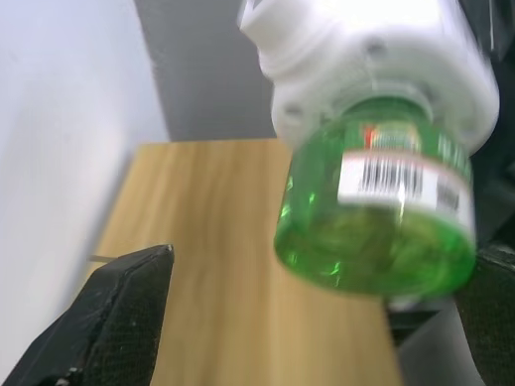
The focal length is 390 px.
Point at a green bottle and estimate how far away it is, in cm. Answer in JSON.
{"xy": [377, 213], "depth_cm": 7.5}
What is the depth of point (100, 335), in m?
0.062
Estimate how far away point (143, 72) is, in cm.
59.9
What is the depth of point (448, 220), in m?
0.078
